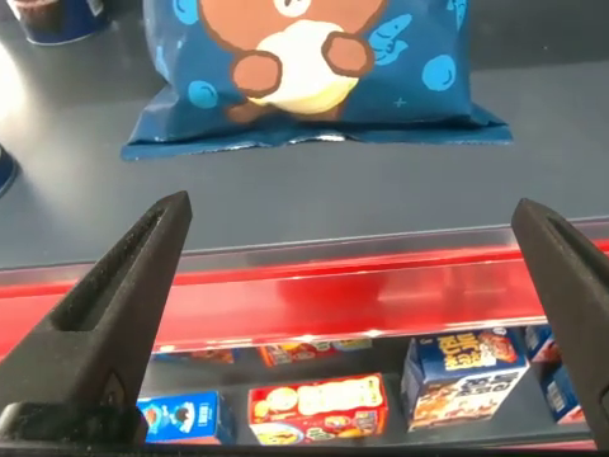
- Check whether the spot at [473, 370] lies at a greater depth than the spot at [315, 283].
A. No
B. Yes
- B
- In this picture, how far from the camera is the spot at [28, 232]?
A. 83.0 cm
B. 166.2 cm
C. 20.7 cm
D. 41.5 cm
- C
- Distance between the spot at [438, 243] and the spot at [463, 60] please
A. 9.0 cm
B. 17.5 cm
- A
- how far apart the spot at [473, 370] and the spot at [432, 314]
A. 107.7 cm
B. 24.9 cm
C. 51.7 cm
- B
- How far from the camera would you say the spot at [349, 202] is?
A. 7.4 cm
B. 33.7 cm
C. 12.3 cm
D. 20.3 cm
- D
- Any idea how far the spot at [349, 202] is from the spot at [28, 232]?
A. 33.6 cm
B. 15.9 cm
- B
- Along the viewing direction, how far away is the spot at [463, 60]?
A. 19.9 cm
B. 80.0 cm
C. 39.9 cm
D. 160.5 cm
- A
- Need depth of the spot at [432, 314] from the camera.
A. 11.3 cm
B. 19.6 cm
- B
